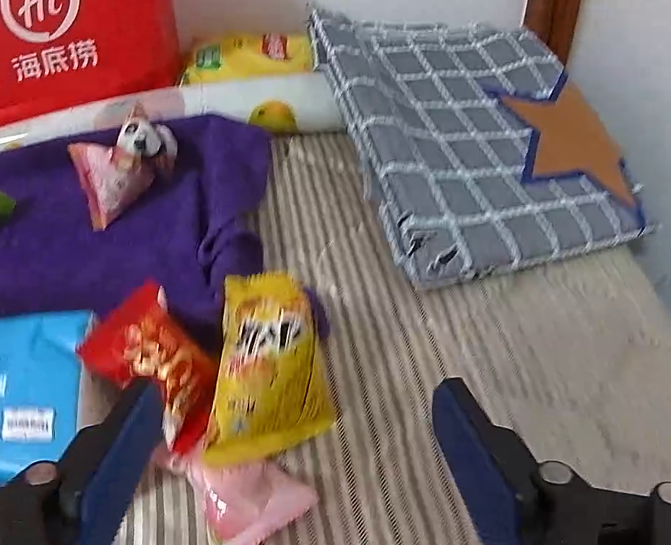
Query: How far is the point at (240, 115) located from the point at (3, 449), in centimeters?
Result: about 31.0 cm
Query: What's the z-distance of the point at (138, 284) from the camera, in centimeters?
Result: about 26.4 cm
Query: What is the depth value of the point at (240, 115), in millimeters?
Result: about 357 mm
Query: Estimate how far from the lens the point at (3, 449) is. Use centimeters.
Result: about 13.6 cm
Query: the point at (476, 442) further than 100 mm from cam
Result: nope
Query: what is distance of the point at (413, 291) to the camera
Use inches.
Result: about 11.2 in
